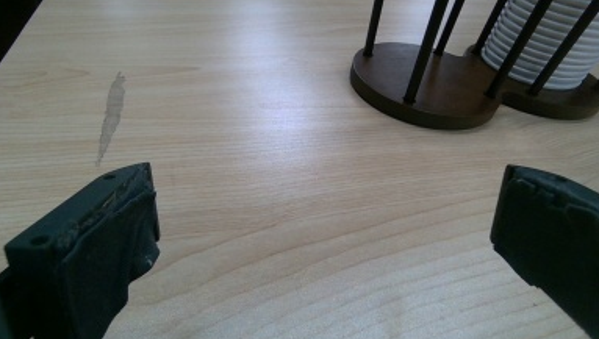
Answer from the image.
Depth of the point at (296, 60) from the viewer?
A: 0.411 m
B: 0.270 m
B
please estimate depth for the point at (560, 244)
A: 0.073 m
B: 0.136 m
A
Which is farther away in this picture, the point at (13, 82) or the point at (430, 199)?
A: the point at (430, 199)
B: the point at (13, 82)
B
What is the distance between the camera and the point at (154, 27)?
A: 0.286 m
B: 0.151 m
A
Distance from camera: which is greater, the point at (255, 330) or the point at (538, 69)?
A: the point at (255, 330)
B: the point at (538, 69)
B
